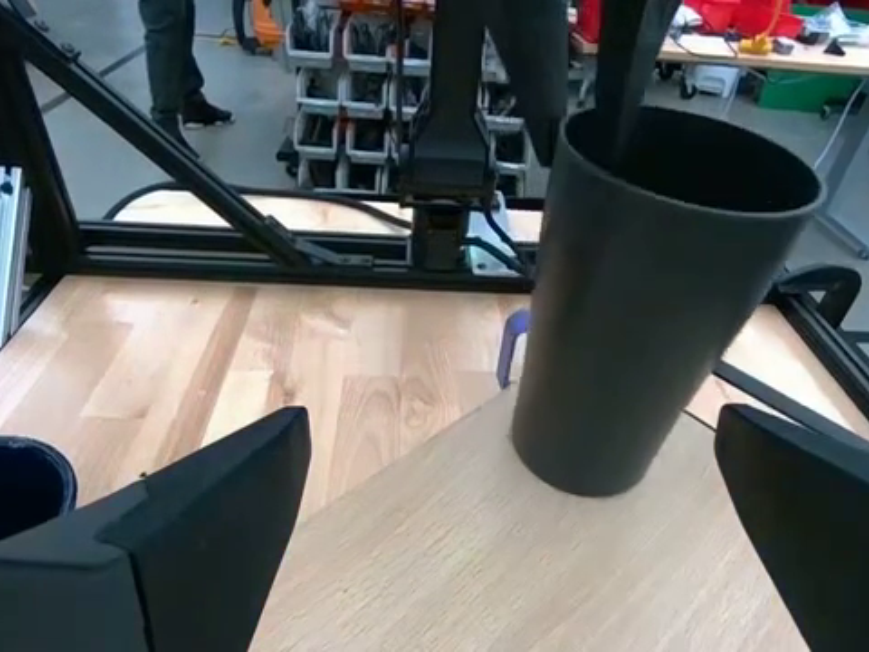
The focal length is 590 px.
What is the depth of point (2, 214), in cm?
48.4
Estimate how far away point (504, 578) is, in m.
0.20
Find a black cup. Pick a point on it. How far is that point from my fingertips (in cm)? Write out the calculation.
Where the fingertips would meet: at (512, 429), depth ≈ 10.9 cm
Black cup: at (672, 232), depth ≈ 14.8 cm
Ahead = object depth - fingertip depth = 14.8 - 10.9 = 3.9 cm
Right of the fingertips ≈ 4.4 cm
Down from the fingertips ≈ -4.3 cm
Distance = √(ahead² + right² + down²) = √(3.9² + 4.4² + (-4.3)²) = 7.3 cm
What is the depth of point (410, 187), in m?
0.52
